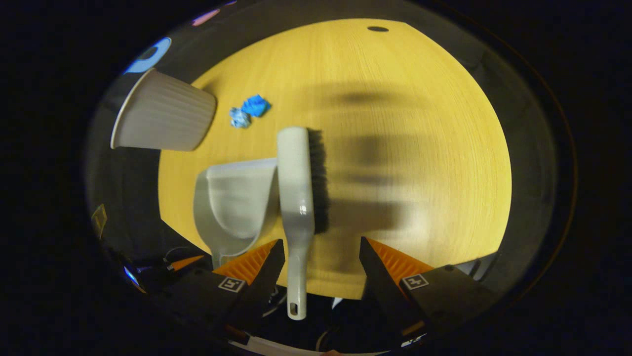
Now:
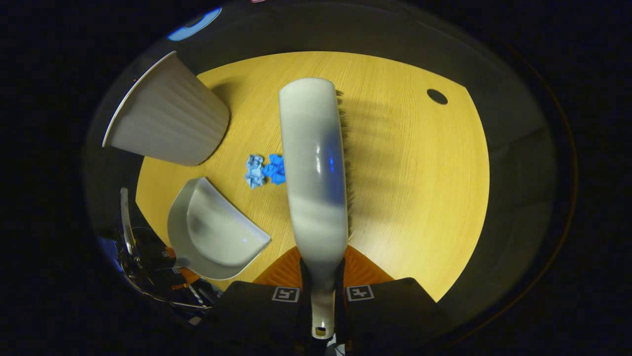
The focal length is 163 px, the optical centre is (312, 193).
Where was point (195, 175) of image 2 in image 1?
[194, 154]
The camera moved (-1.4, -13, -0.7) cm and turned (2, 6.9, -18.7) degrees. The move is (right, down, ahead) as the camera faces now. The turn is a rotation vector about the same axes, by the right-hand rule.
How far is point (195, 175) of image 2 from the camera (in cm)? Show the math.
Match in image 1: (194, 154)
Lens distortion: too large to triangulate
Depth by eye ≈ 25.9 cm
